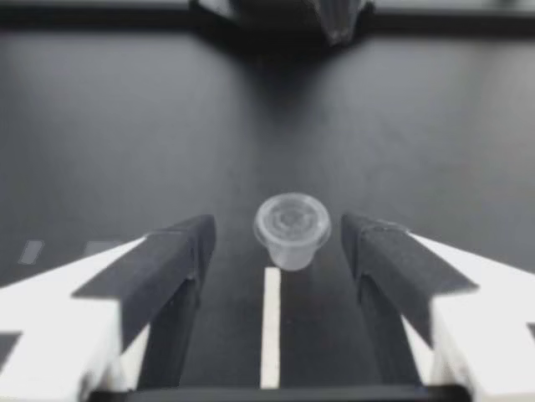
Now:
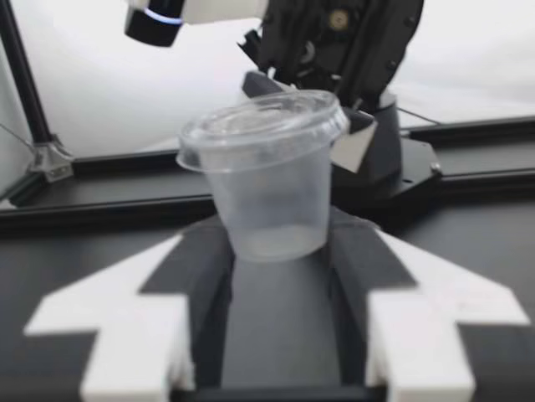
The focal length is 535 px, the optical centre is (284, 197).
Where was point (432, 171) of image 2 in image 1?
[366, 3]
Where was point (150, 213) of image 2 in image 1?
[82, 13]
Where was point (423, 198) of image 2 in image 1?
[353, 27]
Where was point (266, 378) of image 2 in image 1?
[205, 176]
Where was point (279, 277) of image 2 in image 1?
[216, 90]
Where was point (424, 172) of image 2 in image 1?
[358, 0]
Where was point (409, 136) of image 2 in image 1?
out of view
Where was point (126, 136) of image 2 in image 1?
out of view
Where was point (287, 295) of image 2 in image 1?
[223, 107]
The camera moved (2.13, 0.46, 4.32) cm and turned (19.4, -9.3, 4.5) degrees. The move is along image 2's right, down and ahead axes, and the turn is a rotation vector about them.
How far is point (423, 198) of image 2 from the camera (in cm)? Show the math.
Match in image 1: (353, 27)
Lens distortion: small
Without the rotation = (353, 27) rotated by (-19.4, 9.3, -4.5) degrees = (432, 203)
Parallax in x = 432 − 423 = 9 px, too small to triangulate
Depth by eye ≈ 54.3 cm
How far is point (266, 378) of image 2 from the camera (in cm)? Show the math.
Match in image 1: (205, 176)
Lens distortion: small
Without the rotation = (205, 176) rotated by (-19.4, 9.3, -4.5) degrees = (297, 365)
Parallax in x = 297 − 266 = 31 px
Pixels from centre = 297 − 284 = 13 px
Depth = (focal length × move right − pixels from centre × move ahead) ÷ parallax = (535 × 2.13 − 13 × 4.32) ÷ 31 = (1139.55 − 56.16) ÷ 31 = 1083.39 ÷ 31 = 34.9 cm
